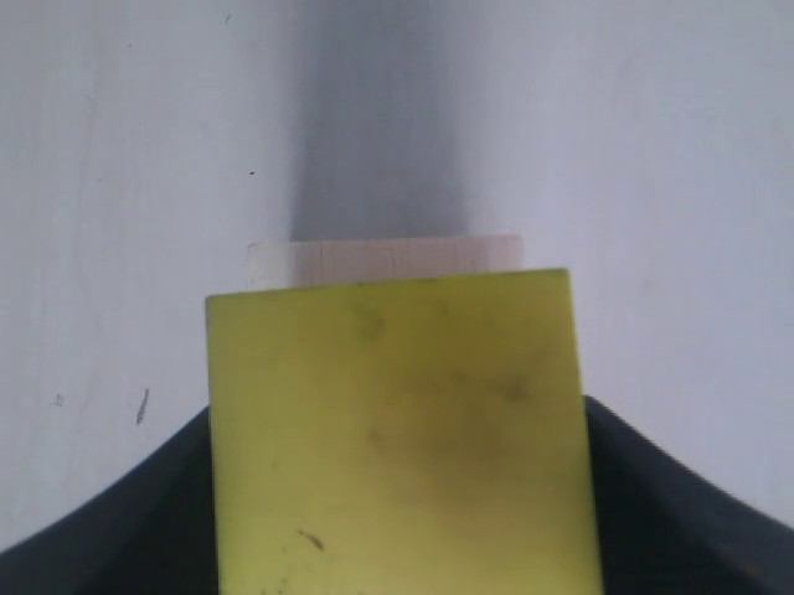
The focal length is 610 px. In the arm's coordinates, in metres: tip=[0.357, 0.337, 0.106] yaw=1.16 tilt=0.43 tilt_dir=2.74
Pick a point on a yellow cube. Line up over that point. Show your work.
Yellow cube: at (397, 434)
Where the gripper would land: (403, 444)
Gap right in the picture ≈ -0.001 m
Gap up in the picture ≈ 0.006 m
Picture right, in the arm's axes = (cos(yaw), sin(yaw)) = (cos(1.16), sin(1.16)) = (0.399, 0.917)
Picture up, in the arm's axes = (-sin(yaw), cos(yaw)) = (-0.917, 0.399)
Move = gap right × picture right + gap up × picture up = -0.001 × (0.399, 0.917) + 0.006 × (-0.917, 0.399) = (-0.006, 0.001) m
New position = tip + move = (0.357, 0.337) + (-0.006, 0.001) = (0.351, 0.338) m
Distance to move = √((-0.006)² + 0.001²) = 0.006 m
Lined up to begin with (within 0.02 m)? 0.006 < 0.02, so yes
